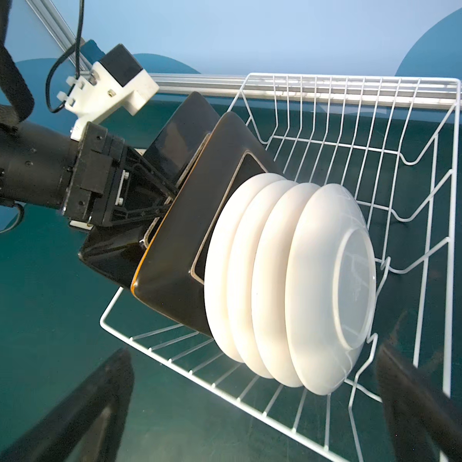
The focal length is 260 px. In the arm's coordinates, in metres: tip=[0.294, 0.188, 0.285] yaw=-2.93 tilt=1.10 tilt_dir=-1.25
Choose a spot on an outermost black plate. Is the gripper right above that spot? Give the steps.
Outermost black plate: at (185, 128)
Going straight down, the gripper lands at: (285, 385)
Gap right in the image ≈ -0.082 m
Gap up in the image ≈ 0.225 m
Image right, in the arm's axes = (cos(yaw), sin(yaw)) = (cos(-2.93), sin(-2.93)) = (-0.978, -0.210)
Image up, in the arm's axes = (-sin(yaw), cos(yaw)) = (0.210, -0.978)
Move = gap right × image right + gap up × image up = -0.082 × (-0.978, -0.210) + 0.225 × (0.210, -0.978) = (0.127, -0.203) m
Target = tip + move = (0.294, 0.188) + (0.127, -0.203) = (0.421, -0.015) m
Length of the move = √(0.127² + (-0.203)²) = 0.239 m
Lined up (within 0.02 m)? 0.239 ≥ 0.02, so no
